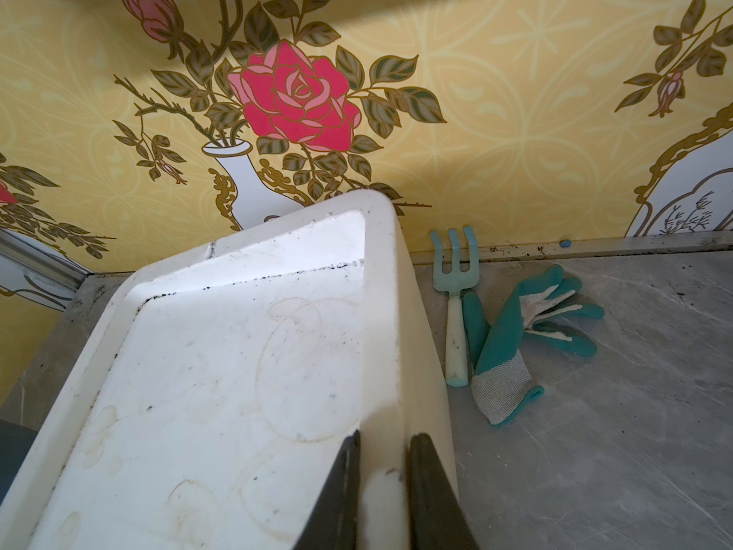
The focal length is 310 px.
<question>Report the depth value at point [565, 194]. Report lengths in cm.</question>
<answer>approx. 35.5 cm</answer>
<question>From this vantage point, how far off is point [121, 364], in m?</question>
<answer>approx. 0.211 m</answer>
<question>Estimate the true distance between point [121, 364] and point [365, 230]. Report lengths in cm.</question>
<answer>approx. 19.1 cm</answer>
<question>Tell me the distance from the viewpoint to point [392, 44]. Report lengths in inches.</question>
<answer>approx. 10.7 in</answer>
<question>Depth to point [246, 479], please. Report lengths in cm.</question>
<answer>approx. 13.2 cm</answer>
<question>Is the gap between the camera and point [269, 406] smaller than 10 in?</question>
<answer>yes</answer>
